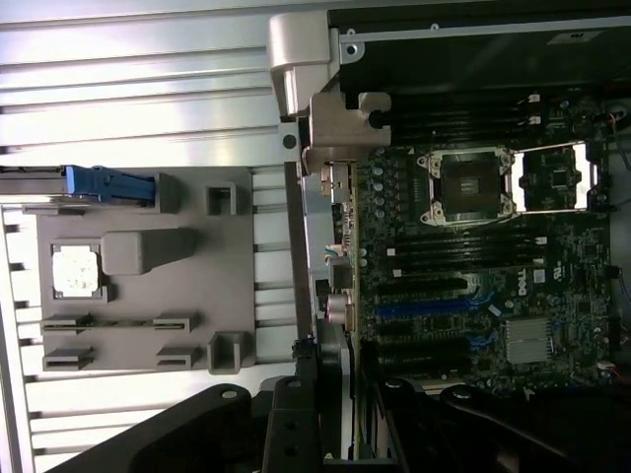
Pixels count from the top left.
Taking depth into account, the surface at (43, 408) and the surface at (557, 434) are 19.4 inches apart.
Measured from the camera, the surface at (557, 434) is 3.3 inches away.
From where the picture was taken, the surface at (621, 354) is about 15.6 inches away.
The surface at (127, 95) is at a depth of 15.3 inches.
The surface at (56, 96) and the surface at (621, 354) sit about 25.0 inches from each other.
